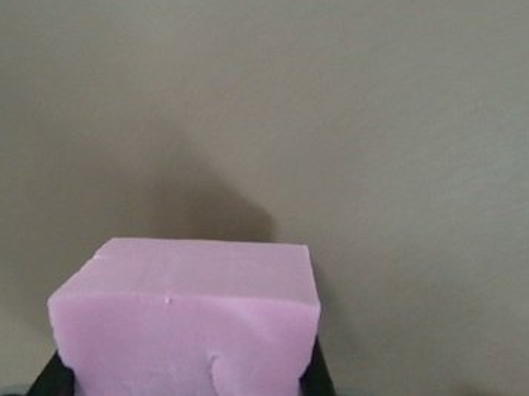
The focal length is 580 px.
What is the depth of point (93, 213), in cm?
20.5
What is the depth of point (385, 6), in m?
0.191
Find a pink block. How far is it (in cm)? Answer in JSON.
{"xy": [185, 336], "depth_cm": 13.0}
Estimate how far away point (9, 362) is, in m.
0.215
